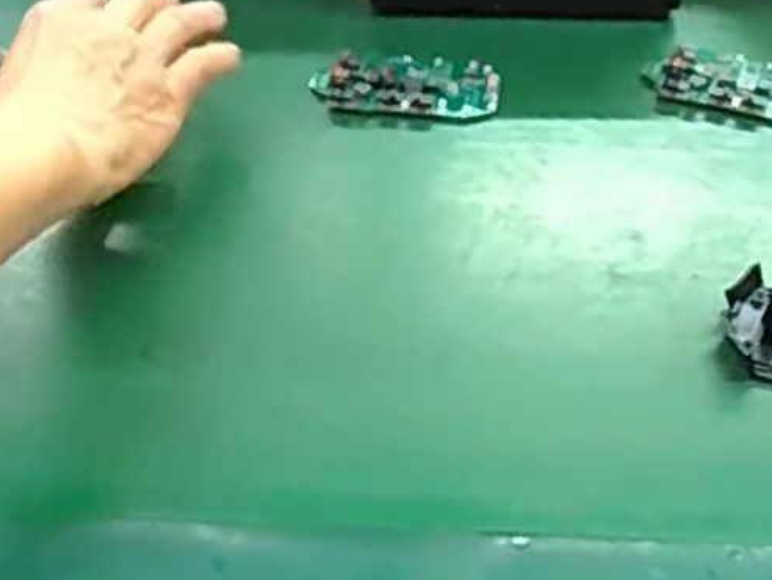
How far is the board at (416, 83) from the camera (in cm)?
56.3
